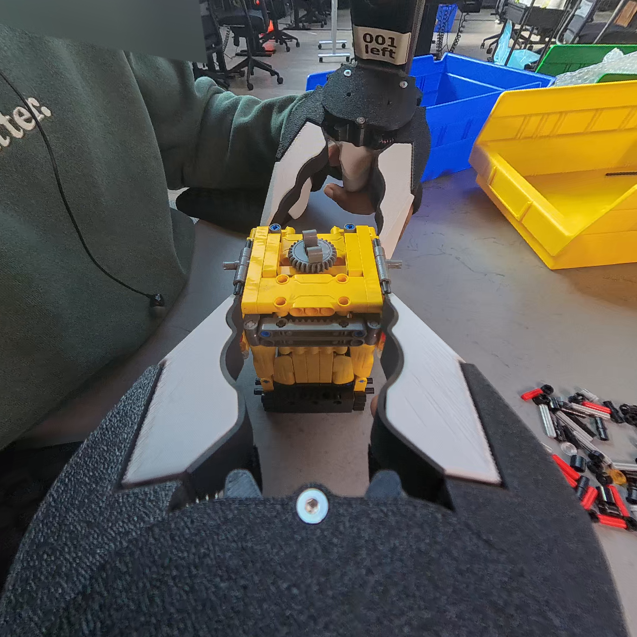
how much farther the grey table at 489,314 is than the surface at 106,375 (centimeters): 3.6
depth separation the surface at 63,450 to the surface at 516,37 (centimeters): 155.4
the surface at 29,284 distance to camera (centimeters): 16.8
